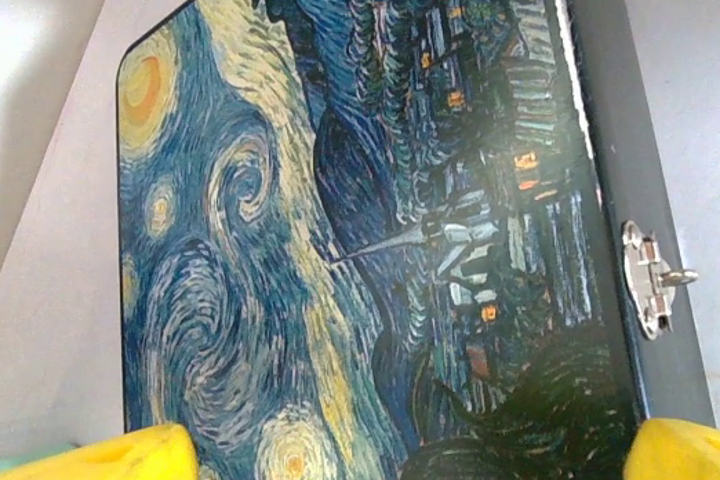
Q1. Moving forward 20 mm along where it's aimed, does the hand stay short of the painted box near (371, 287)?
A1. yes

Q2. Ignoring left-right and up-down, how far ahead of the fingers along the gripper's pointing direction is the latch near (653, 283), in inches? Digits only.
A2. 1.2

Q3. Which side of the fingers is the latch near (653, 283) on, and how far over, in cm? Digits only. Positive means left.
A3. -5.0

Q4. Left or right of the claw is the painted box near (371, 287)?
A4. left

